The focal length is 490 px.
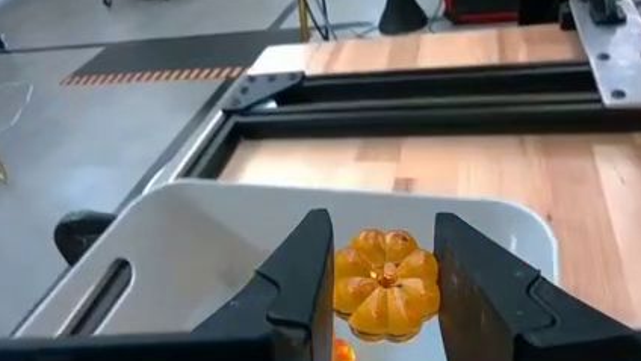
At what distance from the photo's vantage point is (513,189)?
0.31 meters

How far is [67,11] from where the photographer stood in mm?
4069

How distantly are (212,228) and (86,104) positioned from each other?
2652 millimetres

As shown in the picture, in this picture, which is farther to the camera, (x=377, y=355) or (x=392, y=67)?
(x=392, y=67)

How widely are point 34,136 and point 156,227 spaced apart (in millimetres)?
2589

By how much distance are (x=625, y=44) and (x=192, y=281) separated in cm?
35.7

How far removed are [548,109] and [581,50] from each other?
10.6 centimetres

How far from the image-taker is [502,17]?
2190 millimetres

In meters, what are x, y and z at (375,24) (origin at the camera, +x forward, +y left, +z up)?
(2.488, -0.286, 0.808)

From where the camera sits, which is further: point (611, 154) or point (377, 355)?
point (611, 154)

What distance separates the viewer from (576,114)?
12.81 inches

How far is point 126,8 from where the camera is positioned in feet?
12.39

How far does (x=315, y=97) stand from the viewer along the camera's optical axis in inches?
16.95

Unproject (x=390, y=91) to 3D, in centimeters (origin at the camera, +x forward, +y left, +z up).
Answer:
(40.6, -5.9, 7.5)

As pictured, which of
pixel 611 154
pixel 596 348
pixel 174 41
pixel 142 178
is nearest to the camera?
pixel 596 348

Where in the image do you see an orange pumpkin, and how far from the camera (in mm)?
(386, 284), 97 mm

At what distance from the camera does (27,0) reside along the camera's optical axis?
461.2cm

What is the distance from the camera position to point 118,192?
193.2 centimetres

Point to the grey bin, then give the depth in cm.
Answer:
(179,237), 25.6 cm
